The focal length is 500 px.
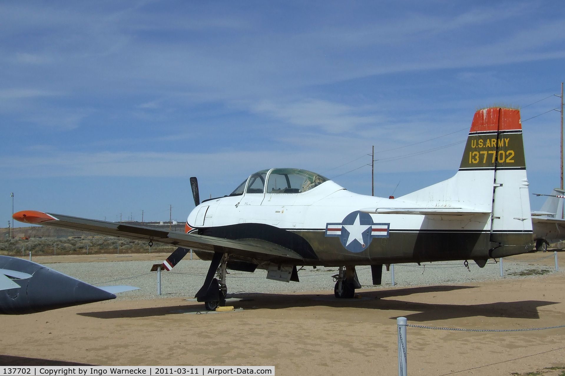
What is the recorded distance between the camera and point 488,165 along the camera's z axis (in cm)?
929

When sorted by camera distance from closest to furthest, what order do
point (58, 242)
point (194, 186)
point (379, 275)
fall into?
1. point (379, 275)
2. point (194, 186)
3. point (58, 242)

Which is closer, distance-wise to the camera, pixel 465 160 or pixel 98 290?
pixel 98 290

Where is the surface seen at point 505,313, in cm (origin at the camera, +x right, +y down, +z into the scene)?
(465, 262, 1034)

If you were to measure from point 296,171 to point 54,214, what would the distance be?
5654 millimetres

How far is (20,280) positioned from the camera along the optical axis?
5418 mm

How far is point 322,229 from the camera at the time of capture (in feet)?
35.3

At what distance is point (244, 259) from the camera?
12023 mm

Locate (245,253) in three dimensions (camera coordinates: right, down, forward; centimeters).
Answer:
(-84, 148, 1117)

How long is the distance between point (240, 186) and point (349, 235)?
12.2 ft

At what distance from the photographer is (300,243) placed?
436 inches

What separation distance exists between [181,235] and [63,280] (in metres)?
5.08

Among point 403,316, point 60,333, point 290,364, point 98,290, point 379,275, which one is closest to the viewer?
point 98,290

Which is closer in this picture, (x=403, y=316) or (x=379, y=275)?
(x=403, y=316)

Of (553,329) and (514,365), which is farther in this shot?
(553,329)

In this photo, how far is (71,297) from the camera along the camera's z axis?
5.23m

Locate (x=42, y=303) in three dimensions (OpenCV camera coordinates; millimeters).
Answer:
(-2566, 1233, 5289)

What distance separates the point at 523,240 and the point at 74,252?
4602cm

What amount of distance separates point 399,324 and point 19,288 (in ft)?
13.3

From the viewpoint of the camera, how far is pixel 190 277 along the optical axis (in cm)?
2155

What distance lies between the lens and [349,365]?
248 inches

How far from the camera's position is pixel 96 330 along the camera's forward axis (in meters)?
8.82

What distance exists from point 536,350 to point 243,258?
671 cm
